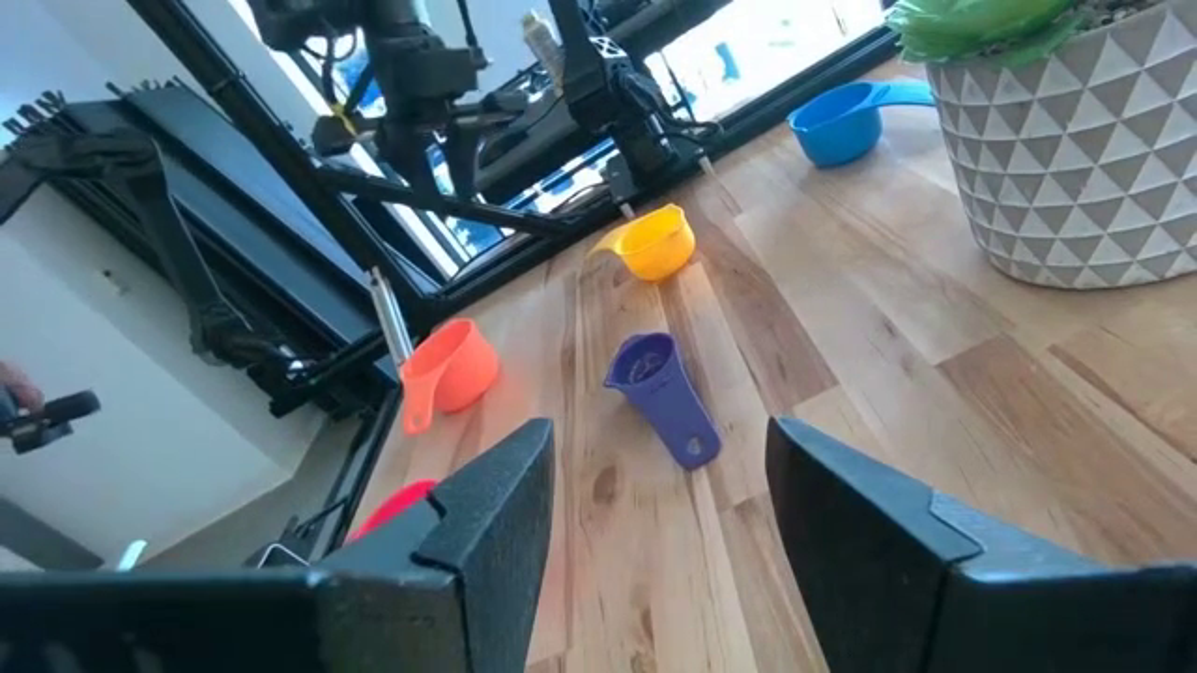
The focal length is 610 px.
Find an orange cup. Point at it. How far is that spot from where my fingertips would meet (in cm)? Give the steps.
Where the fingertips would meet: pixel (669, 441), depth ≈ 10.9 cm
Orange cup: pixel (451, 367), depth ≈ 55.9 cm
Forward = object depth - fingertip depth = 55.9 - 10.9 = 45.0 cm
Right of the fingertips ≈ -15.7 cm
Down from the fingertips ≈ 0.9 cm
Straight-line distance = √(forward² + right² + down²) = √(45.0² + (-15.7)² + 0.9²) = 47.7 cm
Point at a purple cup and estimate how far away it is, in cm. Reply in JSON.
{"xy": [646, 374], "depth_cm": 43.8}
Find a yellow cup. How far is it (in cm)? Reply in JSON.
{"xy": [649, 242], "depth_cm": 58.4}
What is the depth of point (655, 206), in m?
0.714
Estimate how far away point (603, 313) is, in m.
0.573
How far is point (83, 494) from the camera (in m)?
2.906
